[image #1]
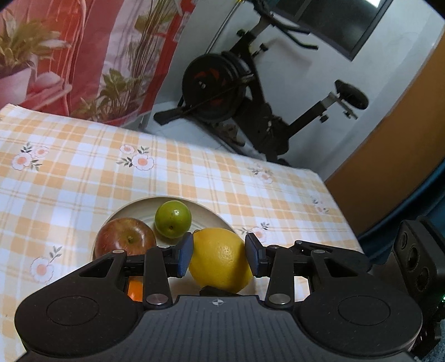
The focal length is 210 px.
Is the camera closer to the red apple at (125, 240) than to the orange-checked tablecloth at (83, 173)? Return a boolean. true
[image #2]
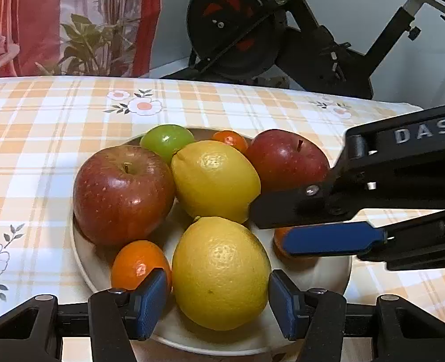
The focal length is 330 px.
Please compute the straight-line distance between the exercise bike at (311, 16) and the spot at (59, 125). I'd say 106.3 cm.
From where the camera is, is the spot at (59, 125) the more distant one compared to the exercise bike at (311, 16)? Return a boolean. false
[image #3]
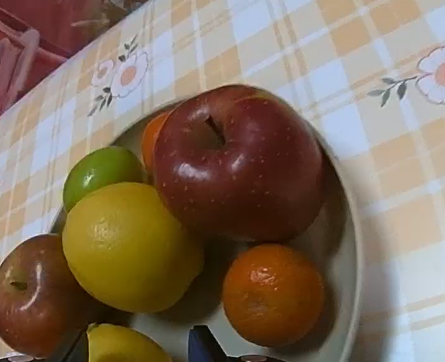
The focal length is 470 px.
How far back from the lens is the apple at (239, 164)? Somewhere near 15.9 cm.
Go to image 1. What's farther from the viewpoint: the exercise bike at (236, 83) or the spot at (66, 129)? the exercise bike at (236, 83)
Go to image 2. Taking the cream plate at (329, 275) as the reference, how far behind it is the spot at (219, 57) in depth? My estimate is 115.0 cm.
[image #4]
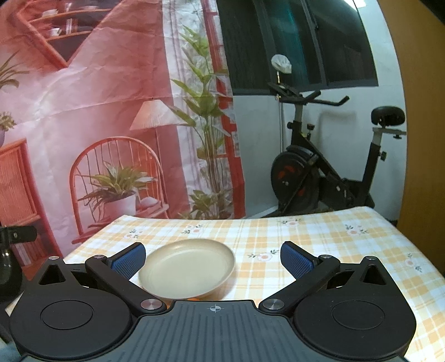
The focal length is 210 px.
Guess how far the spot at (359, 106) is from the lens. 103.3 cm from the camera.
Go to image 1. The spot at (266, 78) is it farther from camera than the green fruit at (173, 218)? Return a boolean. true
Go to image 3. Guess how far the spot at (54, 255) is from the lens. Looks like 21.1 cm.
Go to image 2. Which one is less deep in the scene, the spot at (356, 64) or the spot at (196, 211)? Pretty sure it's the spot at (196, 211).
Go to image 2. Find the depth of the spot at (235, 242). I'd say 16.2 cm.
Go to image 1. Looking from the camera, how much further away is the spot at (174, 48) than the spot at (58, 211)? That's about 53.7 cm.
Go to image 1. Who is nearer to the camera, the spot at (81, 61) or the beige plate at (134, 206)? The beige plate at (134, 206), I think.
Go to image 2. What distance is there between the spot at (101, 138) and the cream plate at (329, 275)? That's roughly 23.1 cm.
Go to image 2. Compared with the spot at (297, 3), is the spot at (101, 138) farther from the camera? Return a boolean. false
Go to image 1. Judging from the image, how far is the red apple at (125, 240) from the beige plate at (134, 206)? Estimated: 7.3 cm.
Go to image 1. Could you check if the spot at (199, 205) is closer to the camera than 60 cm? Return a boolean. true
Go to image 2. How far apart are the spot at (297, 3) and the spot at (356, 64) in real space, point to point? The distance is about 31.0 cm.
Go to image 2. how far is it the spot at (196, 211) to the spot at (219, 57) ~128.2 cm
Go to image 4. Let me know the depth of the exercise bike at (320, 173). About 125.9 cm.
